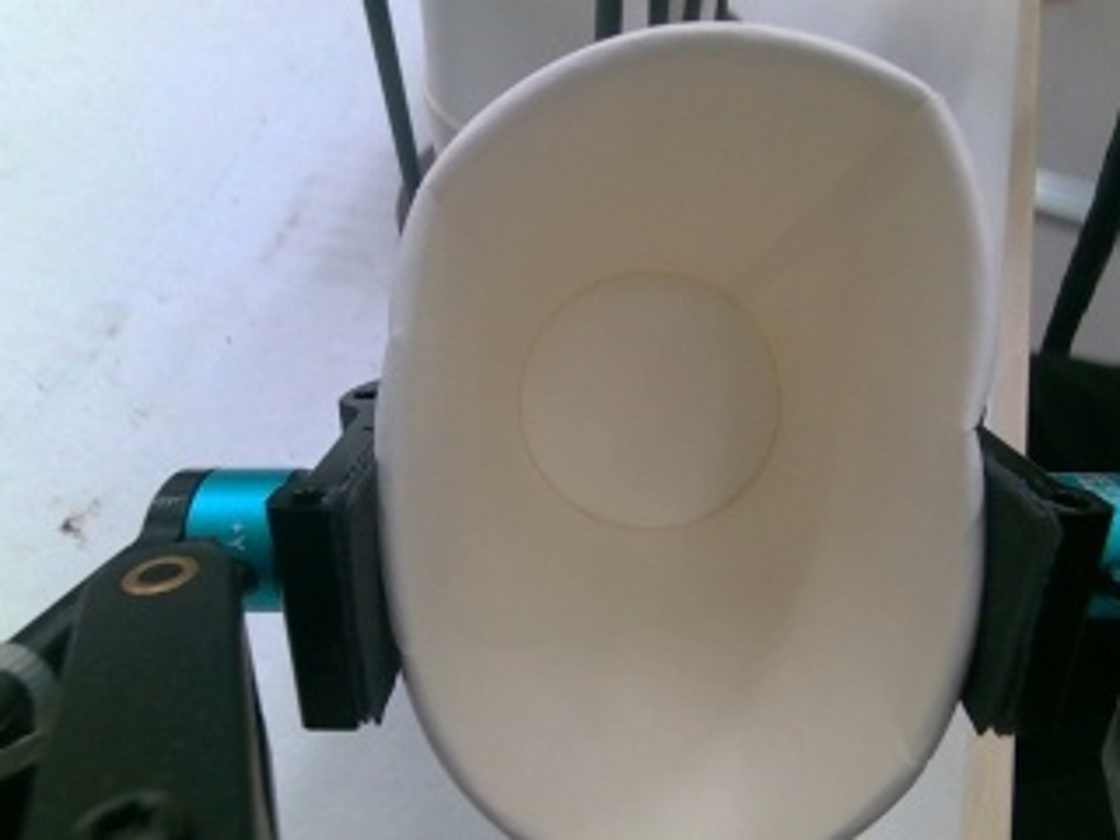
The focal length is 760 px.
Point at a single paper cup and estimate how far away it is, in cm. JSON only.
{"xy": [666, 435], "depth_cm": 15.2}
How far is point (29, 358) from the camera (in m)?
0.261
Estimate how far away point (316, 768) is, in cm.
19.2
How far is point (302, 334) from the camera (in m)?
0.265
